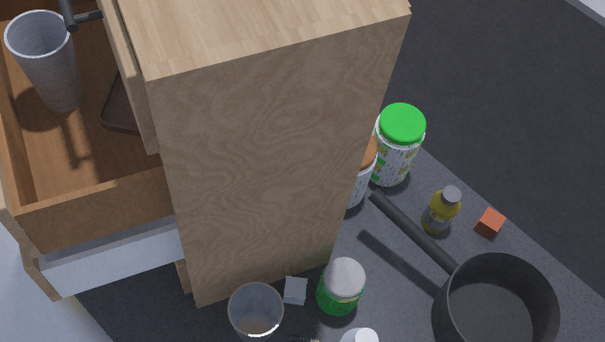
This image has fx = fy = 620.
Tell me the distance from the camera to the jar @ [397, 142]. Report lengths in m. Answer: Around 0.957 meters
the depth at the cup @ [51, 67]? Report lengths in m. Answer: Around 0.673 meters
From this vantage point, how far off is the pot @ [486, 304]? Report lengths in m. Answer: Around 0.984 meters
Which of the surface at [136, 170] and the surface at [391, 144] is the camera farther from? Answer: The surface at [391, 144]
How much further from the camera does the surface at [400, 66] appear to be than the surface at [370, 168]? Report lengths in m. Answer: Around 0.651 meters
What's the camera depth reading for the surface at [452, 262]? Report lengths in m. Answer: Around 0.914 meters
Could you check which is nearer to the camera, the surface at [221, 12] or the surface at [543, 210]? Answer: The surface at [221, 12]
